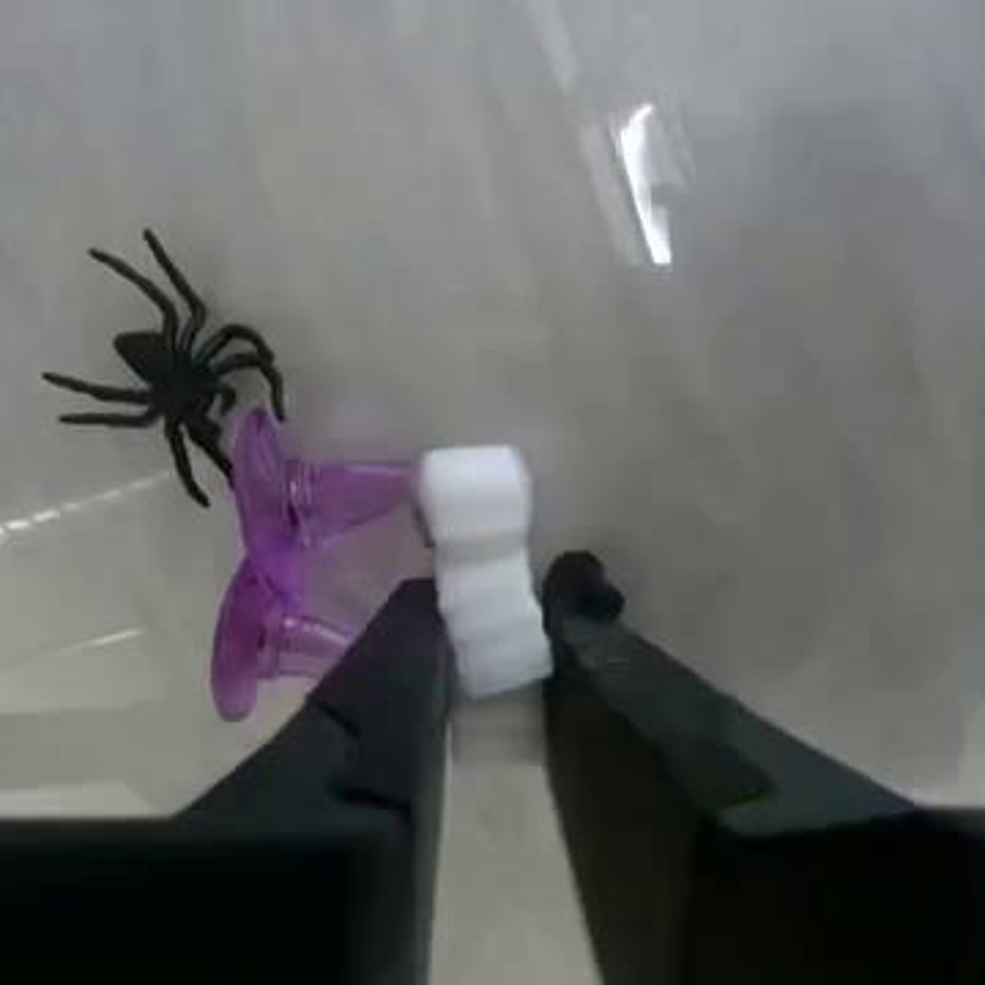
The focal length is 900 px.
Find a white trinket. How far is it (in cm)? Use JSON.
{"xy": [482, 562], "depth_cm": 9.0}
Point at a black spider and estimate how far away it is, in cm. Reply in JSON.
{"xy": [171, 370], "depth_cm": 9.1}
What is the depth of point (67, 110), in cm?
8.7
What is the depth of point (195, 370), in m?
0.091
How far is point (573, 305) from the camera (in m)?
0.077
